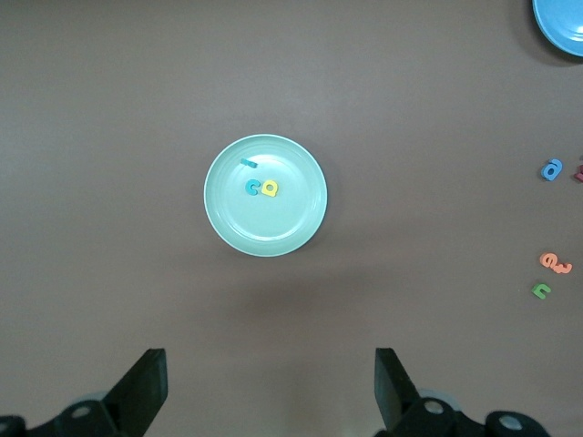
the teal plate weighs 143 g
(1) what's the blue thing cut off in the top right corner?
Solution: a blue plate or bowl
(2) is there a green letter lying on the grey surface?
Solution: yes, on the right side
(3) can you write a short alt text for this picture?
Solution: A top-down view of a grey surface with round dishes, small colorful letters and black robot grippers at the bottom edge.
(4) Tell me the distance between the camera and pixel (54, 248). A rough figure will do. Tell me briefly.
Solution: The camera depth at pixel (54, 248) is 24 in.
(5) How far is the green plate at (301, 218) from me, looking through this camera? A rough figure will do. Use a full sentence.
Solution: The green plate at (301, 218) lies at roughly 23 in from the camera.
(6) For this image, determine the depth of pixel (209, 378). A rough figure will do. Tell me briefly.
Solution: Pixel (209, 378) appears at a camera distance of 25 in.
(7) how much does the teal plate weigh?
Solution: 143 g
